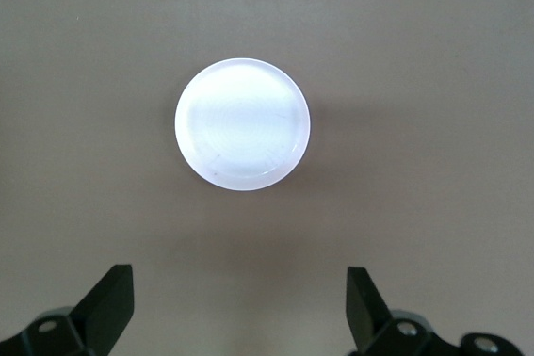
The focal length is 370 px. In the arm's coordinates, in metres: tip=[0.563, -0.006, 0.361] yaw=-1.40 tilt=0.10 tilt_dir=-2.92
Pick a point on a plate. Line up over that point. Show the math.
Plate: pixel (242, 120)
Where the gripper would land: (255, 130)
Offset right in the image ≈ -0.017 m
Offset up in the image ≈ 0.015 m
Image right, in the arm's axes = (cos(yaw), sin(yaw)) = (cos(-1.40), sin(-1.40)) = (0.170, -0.985)
Image up, in the arm's axes = (-sin(yaw), cos(yaw)) = (0.985, 0.170)
Move = offset right × image right + offset up × image up = -0.017 × (0.170, -0.985) + 0.015 × (0.985, 0.170) = (0.012, 0.019) m
Target = tip + move = (0.563, -0.006) + (0.012, 0.019) = (0.575, 0.013) m
Distance to move = √(0.012² + 0.019²) = 0.022 m
Lined up before the move (within 0.02 m)? 0.022 ≥ 0.02, so no
